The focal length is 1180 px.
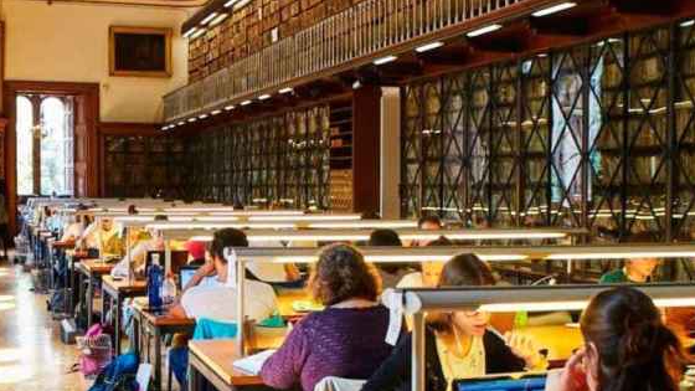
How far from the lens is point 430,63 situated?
1264cm

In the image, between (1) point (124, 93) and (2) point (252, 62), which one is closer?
(2) point (252, 62)

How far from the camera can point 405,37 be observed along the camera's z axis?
1184 cm

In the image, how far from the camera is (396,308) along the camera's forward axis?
2.77m

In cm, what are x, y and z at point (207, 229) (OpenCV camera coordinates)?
(-88, 21, 739)

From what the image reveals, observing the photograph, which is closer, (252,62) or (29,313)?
(29,313)

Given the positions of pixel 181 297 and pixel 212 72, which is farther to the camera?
pixel 212 72

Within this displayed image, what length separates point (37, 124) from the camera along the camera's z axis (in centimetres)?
2586

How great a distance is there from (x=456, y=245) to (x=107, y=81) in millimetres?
21862

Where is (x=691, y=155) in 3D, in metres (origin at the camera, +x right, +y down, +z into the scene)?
(2.52, -0.29, 8.60)

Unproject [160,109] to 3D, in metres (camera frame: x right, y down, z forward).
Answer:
(-4.18, -1.91, 26.43)

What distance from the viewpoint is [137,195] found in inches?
1043

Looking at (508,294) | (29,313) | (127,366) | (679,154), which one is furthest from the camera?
(29,313)

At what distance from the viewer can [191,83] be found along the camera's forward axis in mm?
23627

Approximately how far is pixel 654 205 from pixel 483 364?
5.76m

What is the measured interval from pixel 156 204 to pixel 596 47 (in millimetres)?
7268

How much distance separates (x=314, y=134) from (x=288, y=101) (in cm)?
92

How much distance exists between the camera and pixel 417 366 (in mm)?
2758

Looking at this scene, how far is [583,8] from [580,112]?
3.95ft

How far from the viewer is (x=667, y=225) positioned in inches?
344

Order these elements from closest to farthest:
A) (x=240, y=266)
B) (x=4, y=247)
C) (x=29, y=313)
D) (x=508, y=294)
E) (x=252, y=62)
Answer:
(x=508, y=294) → (x=240, y=266) → (x=29, y=313) → (x=252, y=62) → (x=4, y=247)

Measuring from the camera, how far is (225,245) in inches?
234

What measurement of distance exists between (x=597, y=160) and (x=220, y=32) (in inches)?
590
